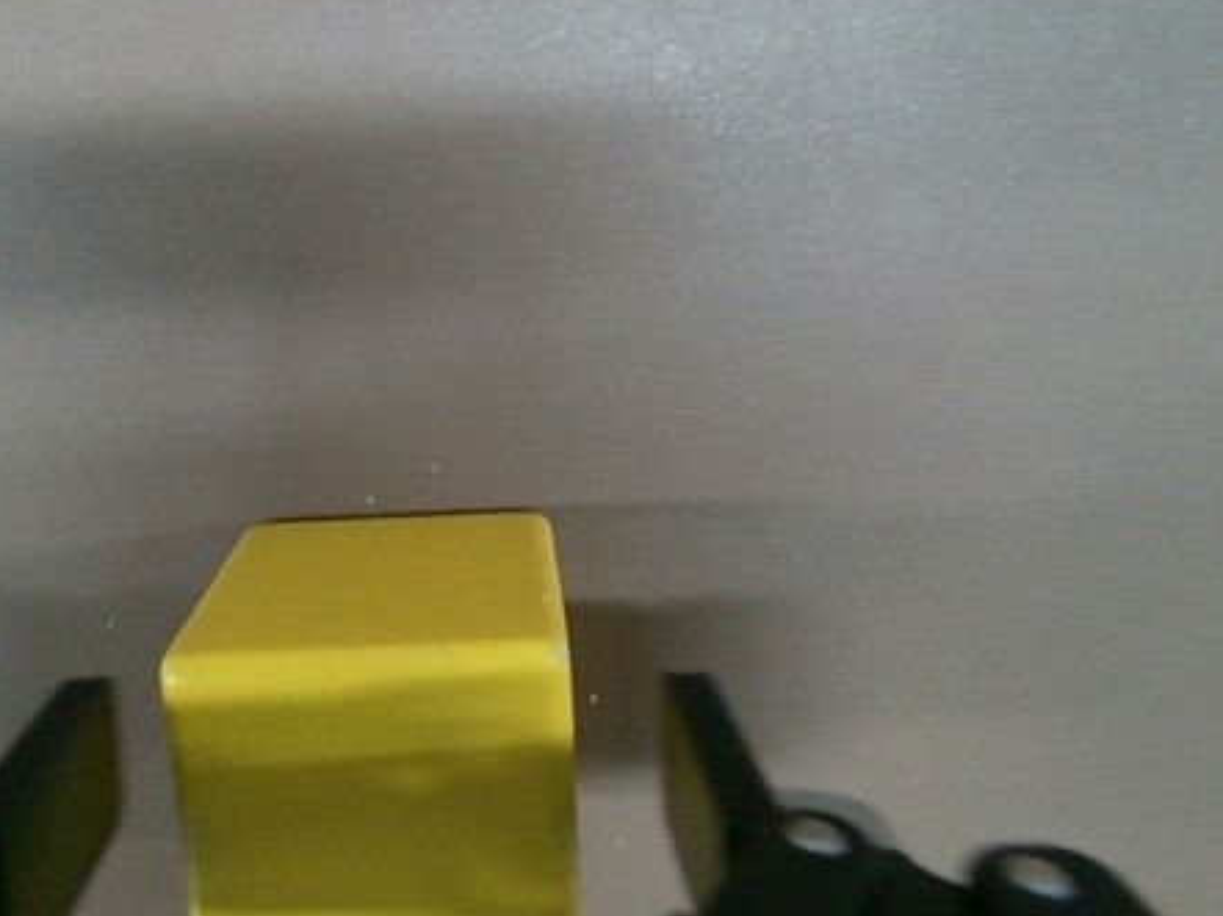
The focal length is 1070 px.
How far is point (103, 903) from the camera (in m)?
0.195
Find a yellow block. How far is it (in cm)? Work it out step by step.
Pixel: (363, 676)
Edge pixels: (175, 761), (571, 746)
Size in the image = √((571 − 175)² + (761 − 746)²) = 396 px
Actual size ≈ 5.0 cm
Depth = focal length × actual size / size in the image = 1070 × 5.0 / 396 = 13.5 cm
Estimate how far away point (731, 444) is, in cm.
17.6
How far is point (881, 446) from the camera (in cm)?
17.5
